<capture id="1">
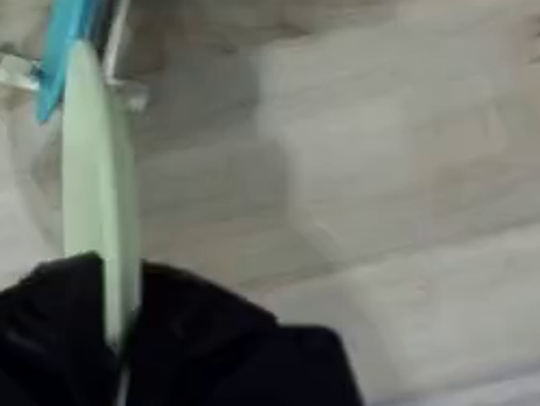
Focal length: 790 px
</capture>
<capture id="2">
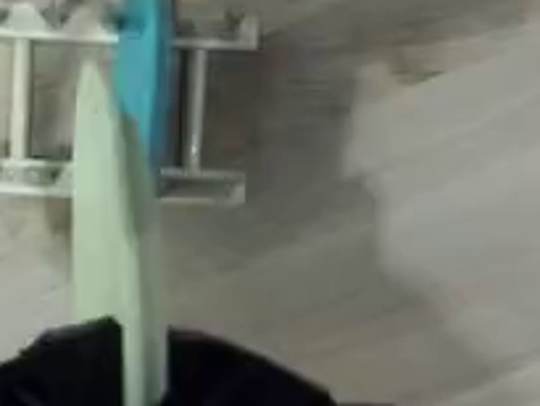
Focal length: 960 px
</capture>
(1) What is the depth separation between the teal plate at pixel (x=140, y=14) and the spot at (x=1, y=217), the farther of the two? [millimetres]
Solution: Approx. 76 mm.
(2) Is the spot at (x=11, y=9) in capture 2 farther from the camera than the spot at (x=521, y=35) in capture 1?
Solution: No.
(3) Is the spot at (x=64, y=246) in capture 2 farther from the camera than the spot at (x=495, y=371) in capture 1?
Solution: No.
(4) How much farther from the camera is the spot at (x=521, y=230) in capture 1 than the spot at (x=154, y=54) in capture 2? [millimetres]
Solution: 174 mm.
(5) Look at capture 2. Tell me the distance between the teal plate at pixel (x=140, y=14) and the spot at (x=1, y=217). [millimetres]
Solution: Approx. 130 mm.
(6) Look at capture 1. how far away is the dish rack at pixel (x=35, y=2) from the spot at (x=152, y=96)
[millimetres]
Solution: Approx. 82 mm.
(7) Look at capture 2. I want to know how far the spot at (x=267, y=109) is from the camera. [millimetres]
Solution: Approx. 439 mm.
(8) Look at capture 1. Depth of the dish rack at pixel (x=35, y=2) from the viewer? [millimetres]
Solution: Approx. 422 mm.
